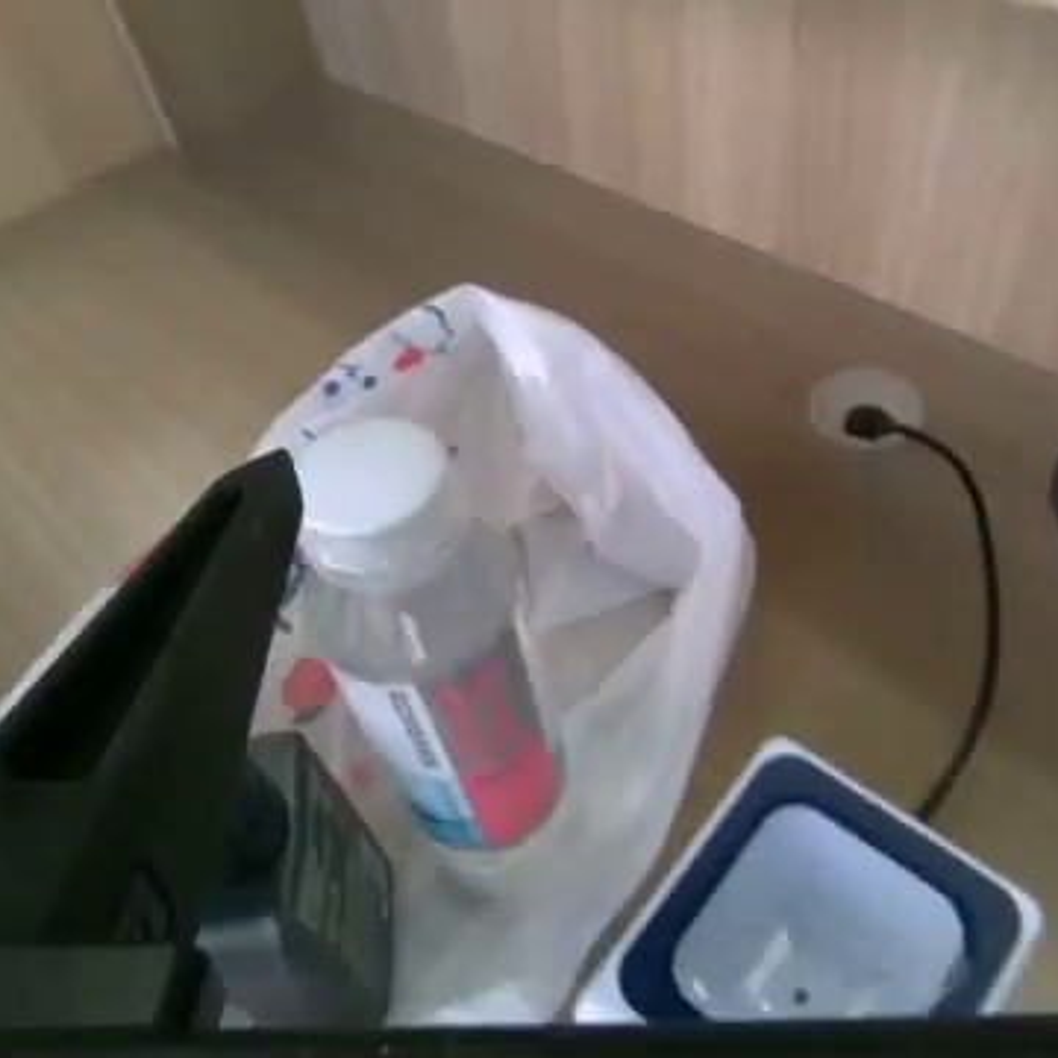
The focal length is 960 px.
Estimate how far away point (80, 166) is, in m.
0.693
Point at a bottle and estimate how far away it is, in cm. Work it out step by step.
Location: (412, 568)
Endpoints: (325, 659), (517, 615)
Apparent size = sqrt((517 - 325)^2 + (659 - 615)^2) = 197 px
True size: about 5.1 cm
Distance = focal length * true size / apparent size = 960 * 5.1 / 197 = 24.9 cm
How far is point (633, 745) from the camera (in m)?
0.334
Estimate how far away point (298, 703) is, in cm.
40.2
